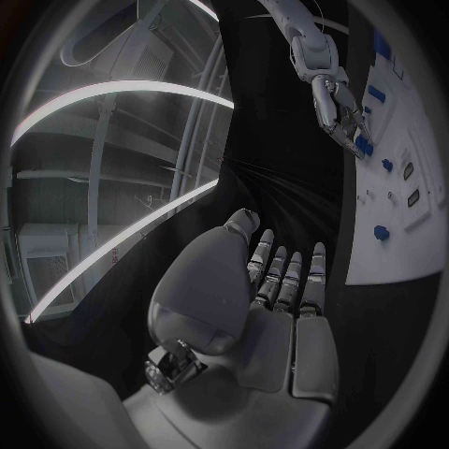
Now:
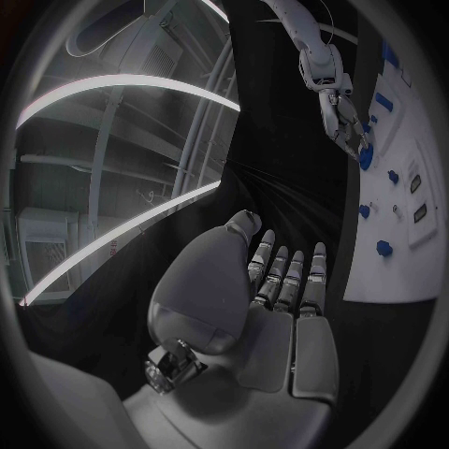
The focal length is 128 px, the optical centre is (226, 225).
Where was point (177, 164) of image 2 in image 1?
[173, 166]
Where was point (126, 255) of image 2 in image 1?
[129, 262]
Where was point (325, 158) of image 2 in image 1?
[322, 149]
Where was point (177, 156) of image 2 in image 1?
[173, 158]
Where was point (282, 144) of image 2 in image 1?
[278, 138]
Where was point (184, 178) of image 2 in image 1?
[182, 179]
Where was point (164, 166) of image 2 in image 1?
[160, 170]
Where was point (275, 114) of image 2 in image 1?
[269, 109]
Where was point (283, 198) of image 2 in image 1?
[282, 192]
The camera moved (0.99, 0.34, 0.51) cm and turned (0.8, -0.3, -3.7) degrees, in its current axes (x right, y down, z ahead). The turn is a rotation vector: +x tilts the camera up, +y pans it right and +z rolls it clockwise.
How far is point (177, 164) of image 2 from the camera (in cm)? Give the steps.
Same point in image 1: (173, 166)
Lens distortion: too large to triangulate
Depth by eye ≈ 265.3 cm
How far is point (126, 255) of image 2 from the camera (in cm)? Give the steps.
Same point in image 1: (129, 262)
Lens distortion: too large to triangulate
Depth by eye ≈ 70.4 cm
